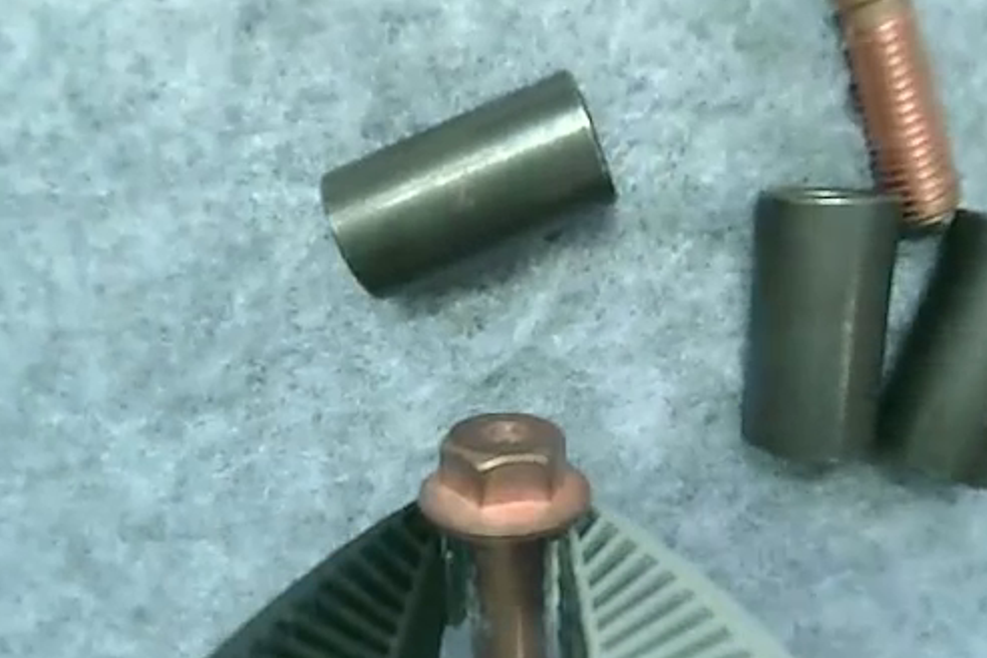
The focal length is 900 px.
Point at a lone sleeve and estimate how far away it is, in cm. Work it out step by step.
Pixel: (468, 181)
Edges: (335, 240), (594, 132)
Size in pixels = √((594 - 335)² + (240 - 132)²) = 281 px
Real size ≈ 3.4 cm
Depth = focal length · real size / size in pixels = 900 · 3.4 / 281 = 10.9 cm
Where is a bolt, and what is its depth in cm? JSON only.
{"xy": [502, 486], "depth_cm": 10.6}
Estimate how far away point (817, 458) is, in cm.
11.8
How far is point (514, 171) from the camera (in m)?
0.109
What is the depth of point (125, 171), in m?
0.126
